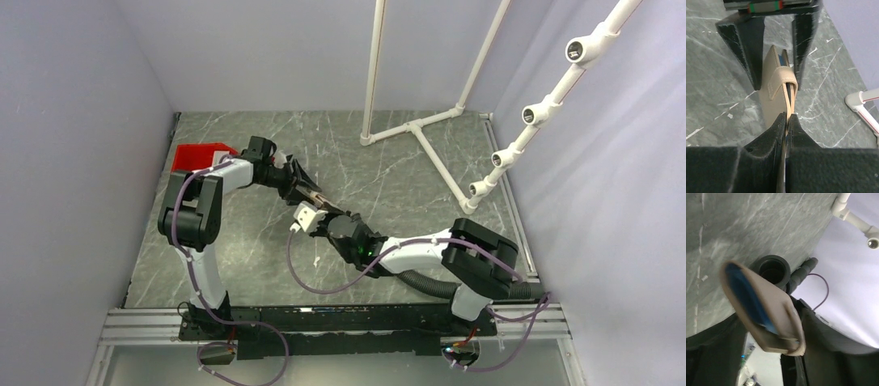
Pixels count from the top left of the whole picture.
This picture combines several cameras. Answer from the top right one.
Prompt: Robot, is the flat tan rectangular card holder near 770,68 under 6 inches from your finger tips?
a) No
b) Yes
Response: b

